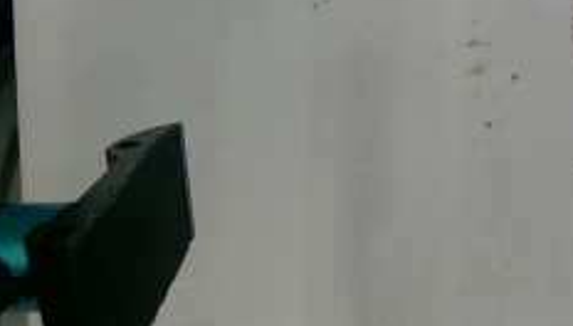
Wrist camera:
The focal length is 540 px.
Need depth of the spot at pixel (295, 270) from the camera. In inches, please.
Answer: About 8.7 in from the camera.
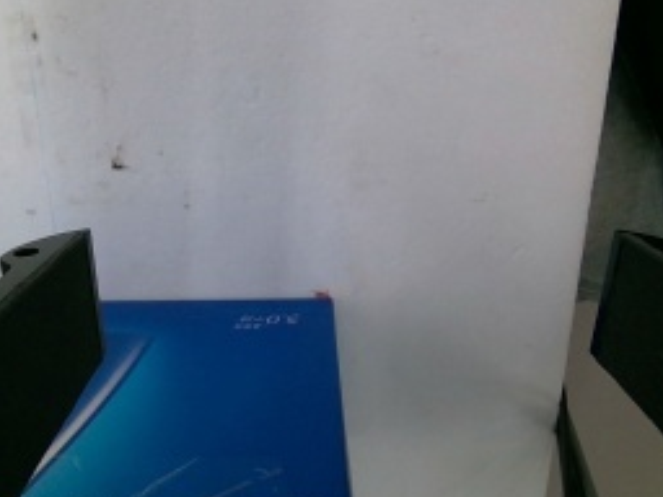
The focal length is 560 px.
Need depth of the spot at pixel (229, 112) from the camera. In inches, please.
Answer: About 11.5 in from the camera.
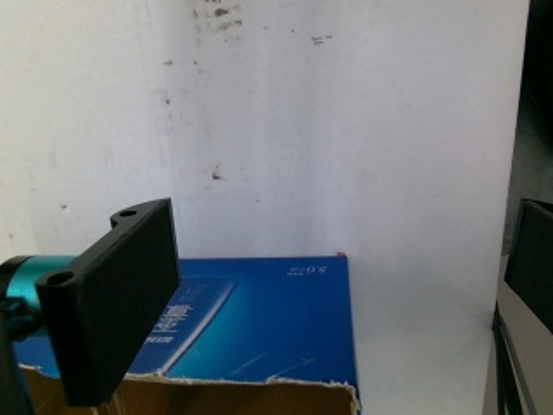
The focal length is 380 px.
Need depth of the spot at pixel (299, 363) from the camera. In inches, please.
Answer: About 8.4 in from the camera.
